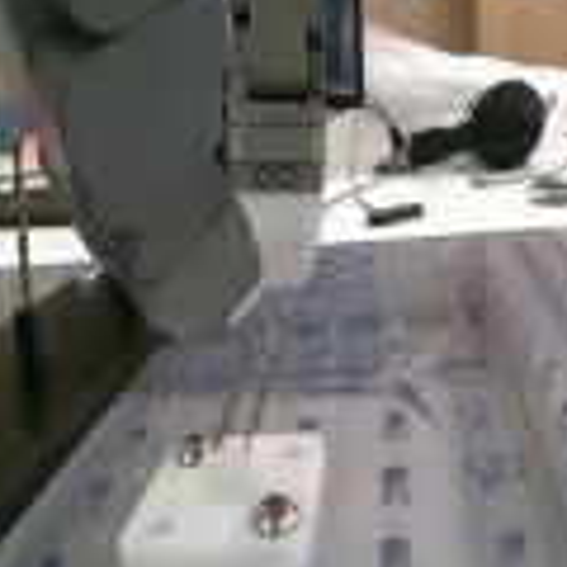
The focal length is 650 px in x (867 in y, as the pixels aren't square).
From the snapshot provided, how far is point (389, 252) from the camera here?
13.33 inches

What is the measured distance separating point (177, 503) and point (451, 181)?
0.77 meters

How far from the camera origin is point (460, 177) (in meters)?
0.89

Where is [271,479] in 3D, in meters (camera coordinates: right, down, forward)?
(-0.002, 0.034, 0.157)

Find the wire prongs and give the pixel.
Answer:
(257, 403)

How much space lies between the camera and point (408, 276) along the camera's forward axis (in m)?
0.30

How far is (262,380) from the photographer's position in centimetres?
22.1

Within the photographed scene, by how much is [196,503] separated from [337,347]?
95 millimetres

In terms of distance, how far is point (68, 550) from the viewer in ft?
0.52

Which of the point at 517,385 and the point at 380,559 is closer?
the point at 380,559

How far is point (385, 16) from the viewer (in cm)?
263.1

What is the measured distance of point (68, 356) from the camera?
24.3 cm

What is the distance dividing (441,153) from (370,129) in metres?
0.18

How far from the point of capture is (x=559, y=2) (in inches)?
90.60

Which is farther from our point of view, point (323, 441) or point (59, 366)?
point (59, 366)

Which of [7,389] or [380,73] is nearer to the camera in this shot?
[7,389]

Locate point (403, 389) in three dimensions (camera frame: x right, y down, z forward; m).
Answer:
(0.038, 0.025, 0.203)

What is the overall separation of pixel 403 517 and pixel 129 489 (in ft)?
0.23
